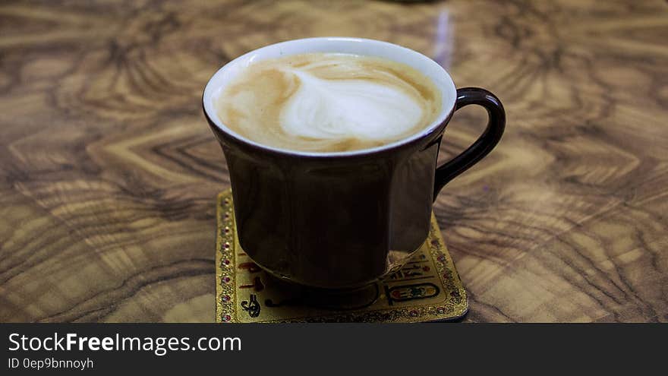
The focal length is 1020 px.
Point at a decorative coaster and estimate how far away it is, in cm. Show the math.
Position in the image: (304, 304)
Edges: (215, 279), (466, 297)
Apparent size = √((466 - 215)² + (297 - 279)²) = 252 px
Physical size ≈ 9.3 cm
Distance from the camera = focal length · physical size / apparent size = 1020 · 9.3 / 252 = 37.6 cm
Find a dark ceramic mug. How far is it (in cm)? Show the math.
Position in the image: (341, 186)
Edges: (237, 227), (503, 111)
Apparent size = √((503 - 237)² + (227 - 111)²) = 290 px
Physical size ≈ 10.0 cm
Distance from the camera = focal length · physical size / apparent size = 1020 · 10.0 / 290 = 35.2 cm
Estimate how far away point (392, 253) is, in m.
0.364
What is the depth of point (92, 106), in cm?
49.5
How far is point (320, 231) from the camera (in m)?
0.346
